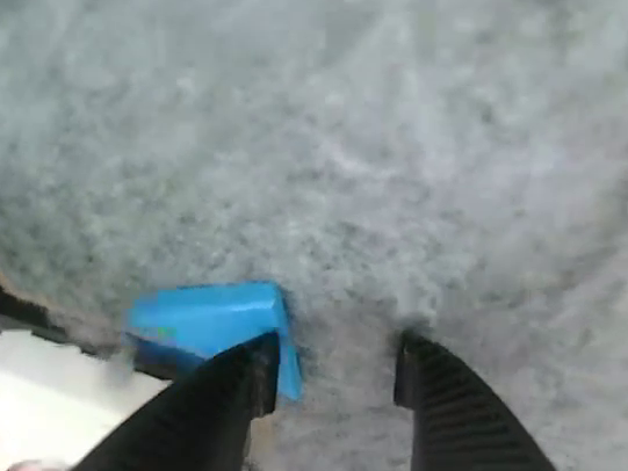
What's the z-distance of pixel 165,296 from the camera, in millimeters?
132
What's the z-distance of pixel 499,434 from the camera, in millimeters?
90
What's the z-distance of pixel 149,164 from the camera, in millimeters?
108
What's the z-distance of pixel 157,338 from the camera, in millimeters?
138
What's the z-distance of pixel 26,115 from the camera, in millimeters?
108
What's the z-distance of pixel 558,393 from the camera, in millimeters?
120
